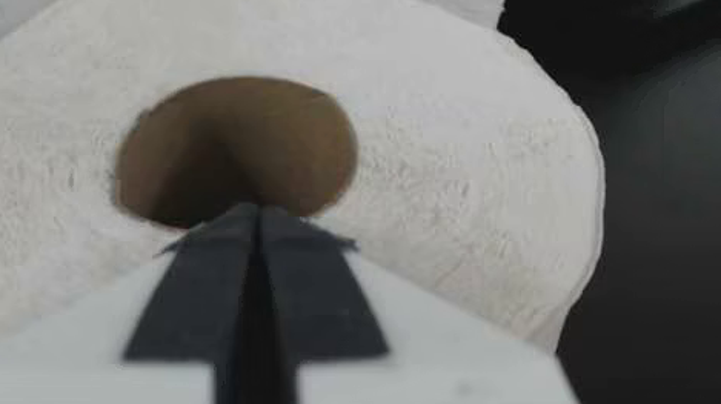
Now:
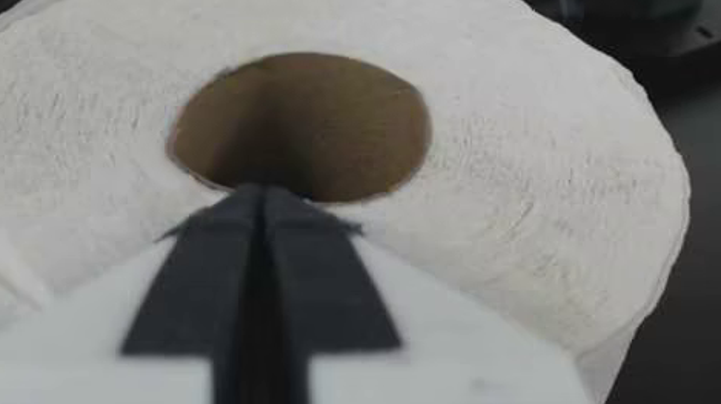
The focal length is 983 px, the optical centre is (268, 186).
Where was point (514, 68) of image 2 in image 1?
[416, 58]
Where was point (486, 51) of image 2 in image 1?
[391, 45]
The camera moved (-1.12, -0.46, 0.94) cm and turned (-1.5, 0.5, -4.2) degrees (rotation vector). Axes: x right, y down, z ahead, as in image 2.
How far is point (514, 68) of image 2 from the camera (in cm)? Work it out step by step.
In image 1: (416, 58)
Lens distortion: small
With the camera's turn undone = (416, 58) rotated by (1.5, -0.5, 4.2) degrees = (418, 43)
Parallax in x = 418 - 514 = -96 px
Pixels from centre = 418 - 268 = 150 px
Depth = (focal length * move right - pixels from centre * move ahead) / parallax = (983 * (-1.12) - 150 * 0.94) / (-96) = (-1100.96 - 141) / (-96) = -1241.96 / (-96) = 12.9 cm
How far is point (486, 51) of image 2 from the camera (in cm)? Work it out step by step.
In image 1: (391, 45)
Lens distortion: small
With the camera's turn undone = (391, 45) rotated by (1.5, -0.5, 4.2) degrees = (394, 28)
Parallax in x = 394 - 486 = -92 px
Pixels from centre = 394 - 268 = 126 px
Depth = (focal length * move right - pixels from centre * move ahead) / parallax = (983 * (-1.12) - 126 * 0.94) / (-92) = (-1100.96 - 118.44) / (-92) = -1219.4 / (-92) = 13.3 cm
